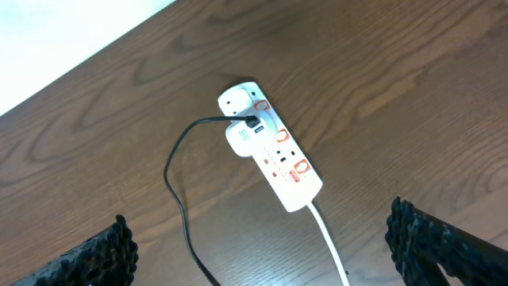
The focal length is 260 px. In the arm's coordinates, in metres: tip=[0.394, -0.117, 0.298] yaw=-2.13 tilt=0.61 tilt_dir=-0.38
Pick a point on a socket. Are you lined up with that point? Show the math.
Socket: pixel (262, 140)
Where the gripper would land, going straight down: (277, 199)
Error right in the image ~ -0.018 m
Error up in the image ~ 0.081 m
Image right, in the arm's axes = (cos(yaw), sin(yaw)) = (cos(-2.13), sin(-2.13)) = (-0.531, -0.848)
Image up, in the arm's axes = (-sin(yaw), cos(yaw)) = (0.848, -0.531)
Move = error right * image right + error up * image up = -0.018 * (-0.531, -0.848) + 0.081 * (0.848, -0.531) = (0.078, -0.028) m
New position = tip + move = (0.394, -0.117) + (0.078, -0.028) = (0.472, -0.145) m
Length of the move = sqrt(0.078**2 + (-0.028)**2) = 0.083 m
Lined up (within 0.02 m)? 0.083 >= 0.02, so no
